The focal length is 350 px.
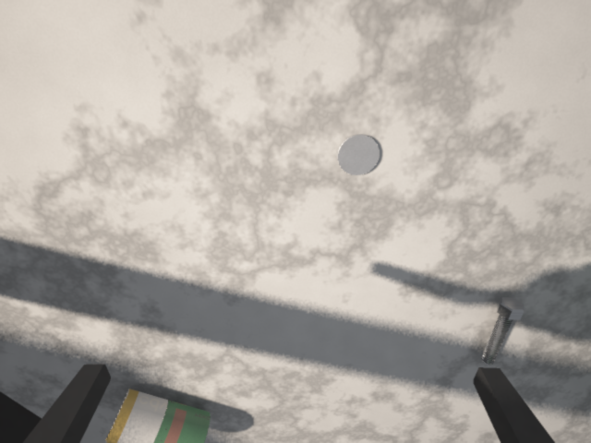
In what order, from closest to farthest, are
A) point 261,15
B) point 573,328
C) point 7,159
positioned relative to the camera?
point 261,15 < point 7,159 < point 573,328

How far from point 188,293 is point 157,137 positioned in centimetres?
9.5

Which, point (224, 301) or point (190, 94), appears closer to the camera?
point (190, 94)

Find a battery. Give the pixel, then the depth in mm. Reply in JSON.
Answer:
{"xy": [157, 421], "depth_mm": 234}

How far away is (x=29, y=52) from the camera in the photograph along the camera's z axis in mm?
145

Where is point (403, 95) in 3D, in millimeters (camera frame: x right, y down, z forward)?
(48, -56, 156)

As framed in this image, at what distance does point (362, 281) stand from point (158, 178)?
127 millimetres

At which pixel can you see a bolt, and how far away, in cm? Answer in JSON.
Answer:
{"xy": [501, 326], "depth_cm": 21.5}

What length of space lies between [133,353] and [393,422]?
20.5 cm

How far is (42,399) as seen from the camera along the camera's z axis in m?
0.256

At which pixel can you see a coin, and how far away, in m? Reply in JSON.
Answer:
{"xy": [357, 154], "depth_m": 0.167}

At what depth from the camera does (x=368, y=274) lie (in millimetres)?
205

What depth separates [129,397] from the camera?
0.236 metres

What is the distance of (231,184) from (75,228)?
0.089m

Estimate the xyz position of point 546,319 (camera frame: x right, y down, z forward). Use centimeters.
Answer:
(16.2, 6.3, 22.5)

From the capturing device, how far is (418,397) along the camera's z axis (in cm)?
26.2

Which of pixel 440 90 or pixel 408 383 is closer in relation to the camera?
pixel 440 90

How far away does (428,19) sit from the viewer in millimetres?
142

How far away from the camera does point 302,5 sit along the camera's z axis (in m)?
0.139

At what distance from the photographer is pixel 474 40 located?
14.5 cm
